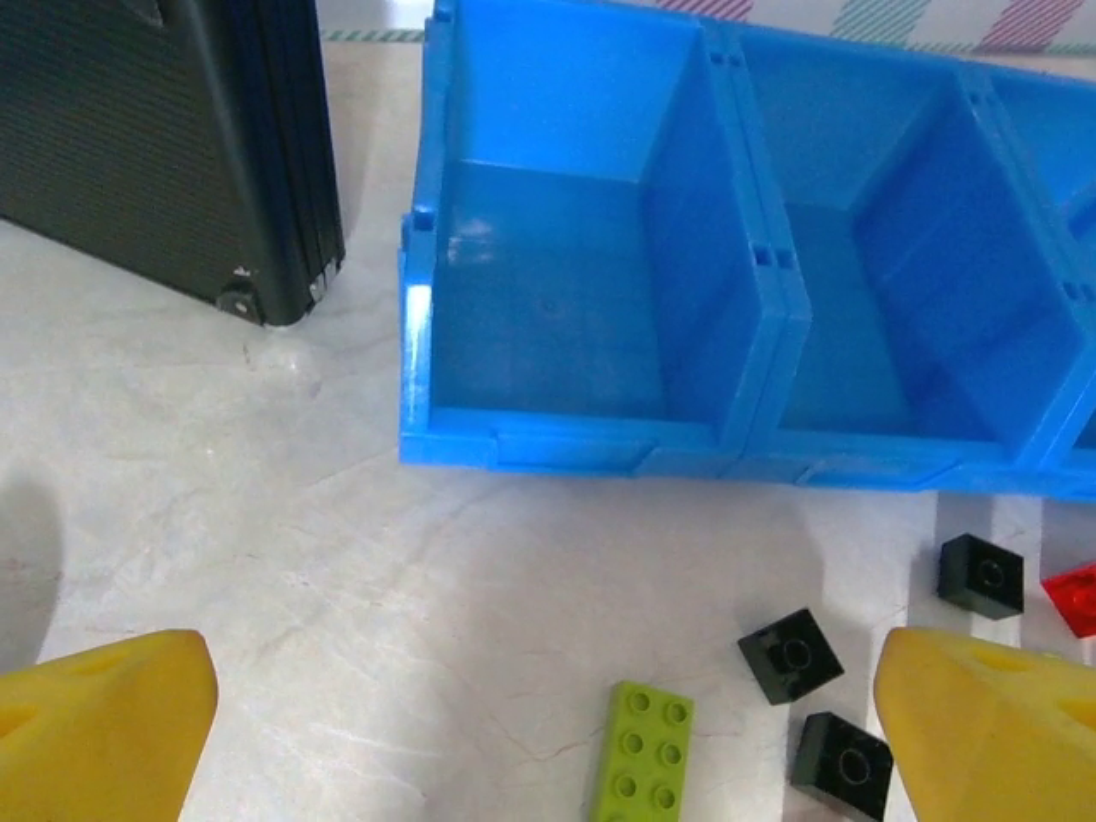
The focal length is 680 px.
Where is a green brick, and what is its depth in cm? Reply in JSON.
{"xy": [643, 754], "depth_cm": 26.9}
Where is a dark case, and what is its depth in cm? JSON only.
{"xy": [173, 139], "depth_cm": 24.0}
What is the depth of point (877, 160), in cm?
43.4
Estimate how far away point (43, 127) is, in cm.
26.1
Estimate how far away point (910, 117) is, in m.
0.41
